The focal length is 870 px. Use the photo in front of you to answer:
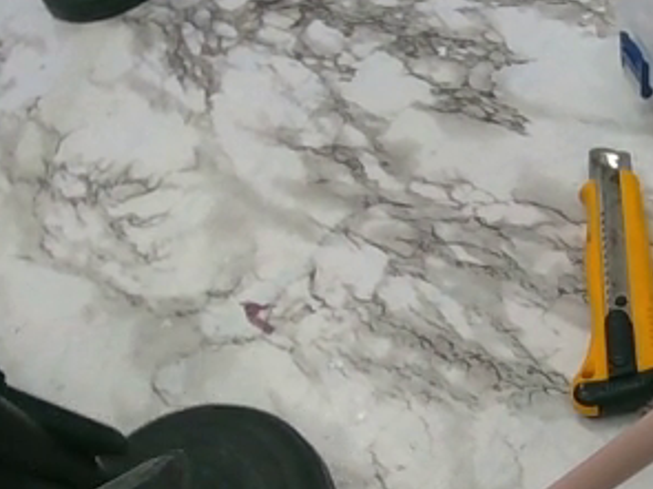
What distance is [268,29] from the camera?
596mm

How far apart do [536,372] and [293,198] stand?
0.180m

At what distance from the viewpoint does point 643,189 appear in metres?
0.416

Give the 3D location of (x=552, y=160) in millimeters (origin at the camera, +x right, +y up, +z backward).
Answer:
(117, 44, -447)

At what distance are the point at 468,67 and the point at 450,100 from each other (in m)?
0.027

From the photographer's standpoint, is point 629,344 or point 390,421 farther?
point 390,421

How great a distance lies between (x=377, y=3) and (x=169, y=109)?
14.7cm

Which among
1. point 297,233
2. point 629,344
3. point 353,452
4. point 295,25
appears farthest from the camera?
point 295,25

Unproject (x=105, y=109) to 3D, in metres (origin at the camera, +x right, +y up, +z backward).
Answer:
(-0.138, 0.084, -0.599)

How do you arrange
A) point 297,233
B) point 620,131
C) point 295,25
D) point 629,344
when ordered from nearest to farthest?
point 629,344 → point 620,131 → point 297,233 → point 295,25

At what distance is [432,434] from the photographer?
371 millimetres

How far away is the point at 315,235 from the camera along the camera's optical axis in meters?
0.469

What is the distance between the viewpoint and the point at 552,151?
0.450m

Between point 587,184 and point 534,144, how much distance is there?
0.186 ft

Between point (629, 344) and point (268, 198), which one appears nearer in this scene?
point (629, 344)

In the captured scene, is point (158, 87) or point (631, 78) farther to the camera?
point (158, 87)

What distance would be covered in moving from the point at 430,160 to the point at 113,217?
18.7cm

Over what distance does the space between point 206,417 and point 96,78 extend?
13.67 inches

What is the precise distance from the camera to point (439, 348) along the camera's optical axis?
398 millimetres

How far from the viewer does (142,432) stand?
1.145 feet

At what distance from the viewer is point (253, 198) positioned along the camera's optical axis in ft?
1.647

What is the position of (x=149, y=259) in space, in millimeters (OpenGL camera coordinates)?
(-94, -10, -498)

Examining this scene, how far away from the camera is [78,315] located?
49.1cm
